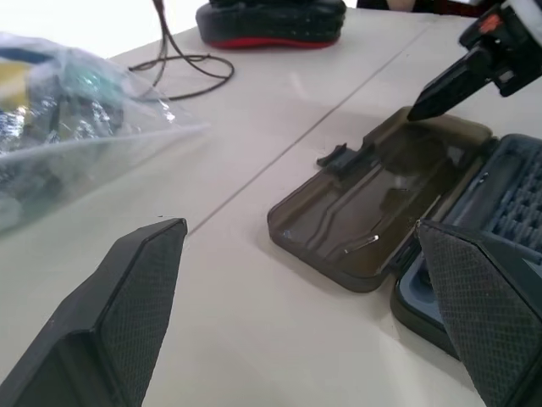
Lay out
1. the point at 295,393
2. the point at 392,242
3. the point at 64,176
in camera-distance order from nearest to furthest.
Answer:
the point at 295,393 < the point at 392,242 < the point at 64,176

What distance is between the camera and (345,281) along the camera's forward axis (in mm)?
189

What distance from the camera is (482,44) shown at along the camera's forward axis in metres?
0.240

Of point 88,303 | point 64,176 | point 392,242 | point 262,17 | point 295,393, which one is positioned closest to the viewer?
point 88,303

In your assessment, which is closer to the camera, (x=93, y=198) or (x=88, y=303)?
(x=88, y=303)

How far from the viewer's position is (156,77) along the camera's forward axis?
0.458m

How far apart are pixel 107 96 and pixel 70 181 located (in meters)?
0.090

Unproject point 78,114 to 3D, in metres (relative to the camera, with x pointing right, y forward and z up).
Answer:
(-0.171, 0.295, 0.080)

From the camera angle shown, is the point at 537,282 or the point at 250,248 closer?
the point at 537,282

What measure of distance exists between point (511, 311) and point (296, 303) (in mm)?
132

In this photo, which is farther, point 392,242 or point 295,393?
point 392,242

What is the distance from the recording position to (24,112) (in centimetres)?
27.8

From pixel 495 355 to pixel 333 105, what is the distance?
326 millimetres

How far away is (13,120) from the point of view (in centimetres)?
27.0

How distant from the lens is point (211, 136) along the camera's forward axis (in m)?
0.332

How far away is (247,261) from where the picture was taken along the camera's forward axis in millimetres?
210

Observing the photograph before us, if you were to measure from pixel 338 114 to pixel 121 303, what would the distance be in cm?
32.0

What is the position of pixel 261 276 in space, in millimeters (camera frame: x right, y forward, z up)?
(-6, 201, -44)

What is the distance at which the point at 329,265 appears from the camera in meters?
0.197

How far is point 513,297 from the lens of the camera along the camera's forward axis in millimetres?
63

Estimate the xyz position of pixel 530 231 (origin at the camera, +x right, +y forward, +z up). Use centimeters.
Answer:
(15.8, 20.1, -1.7)

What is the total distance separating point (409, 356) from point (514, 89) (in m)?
0.220

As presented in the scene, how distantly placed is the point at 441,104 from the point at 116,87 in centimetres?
29.6
